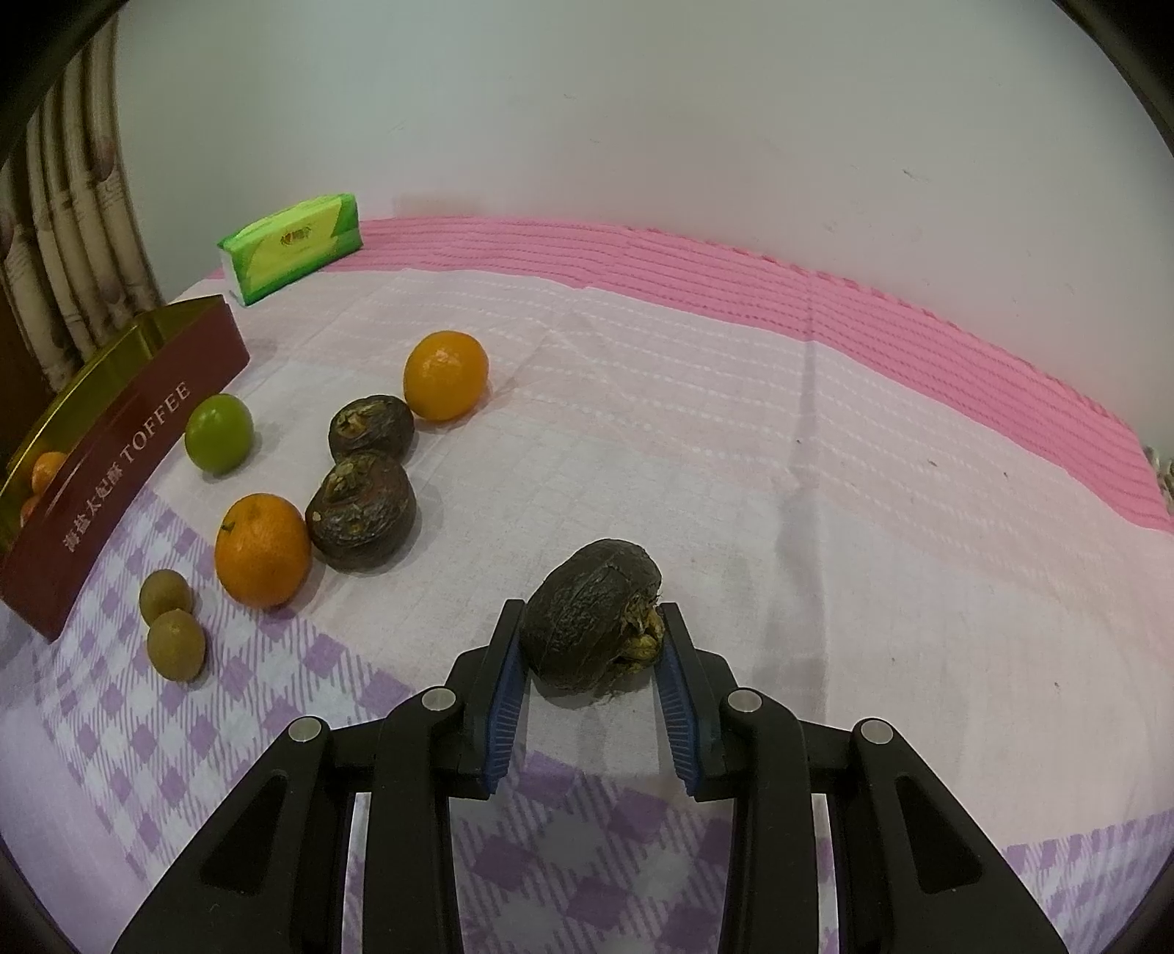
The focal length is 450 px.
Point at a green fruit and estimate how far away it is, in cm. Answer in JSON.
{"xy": [218, 435], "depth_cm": 15.0}
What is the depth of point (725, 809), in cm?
9.5
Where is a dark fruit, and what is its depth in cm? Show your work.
Position in the image: (593, 627)
Edges: (520, 642), (658, 590)
Apparent size = √((658 - 520)² + (642 - 590)²) = 147 px
Actual size ≈ 3.4 cm
Distance = focal length × actual size / apparent size = 450 × 3.4 / 147 = 10.4 cm
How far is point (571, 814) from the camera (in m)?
0.095
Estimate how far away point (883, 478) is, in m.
0.171
